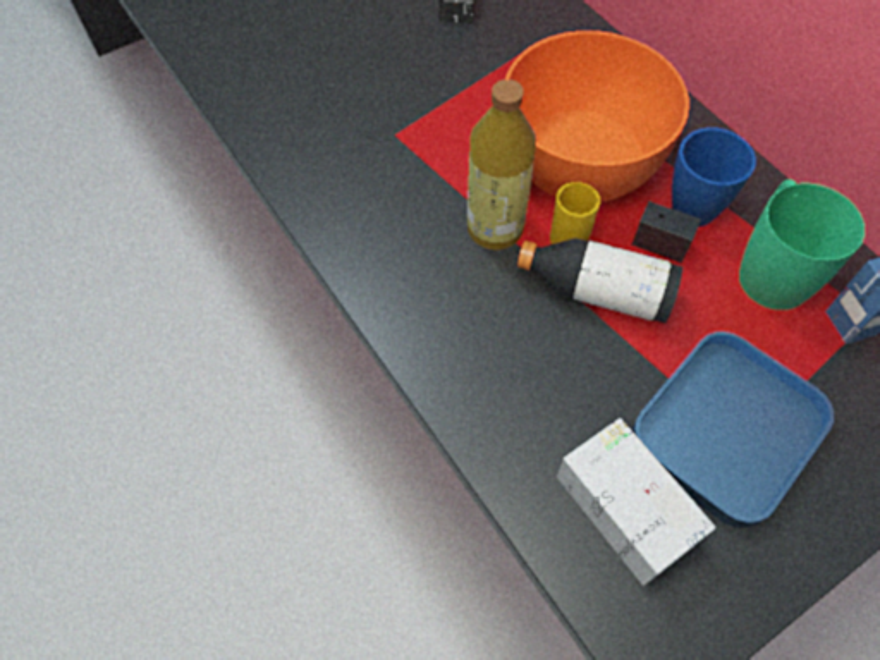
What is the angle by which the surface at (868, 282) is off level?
Approx. 90 degrees

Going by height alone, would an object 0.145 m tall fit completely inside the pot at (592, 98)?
Nope

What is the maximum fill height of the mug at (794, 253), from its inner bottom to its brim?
Approx. 0.108 m

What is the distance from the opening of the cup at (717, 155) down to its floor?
Approx. 0.094 m

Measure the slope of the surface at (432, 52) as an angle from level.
Approx. 0 degrees

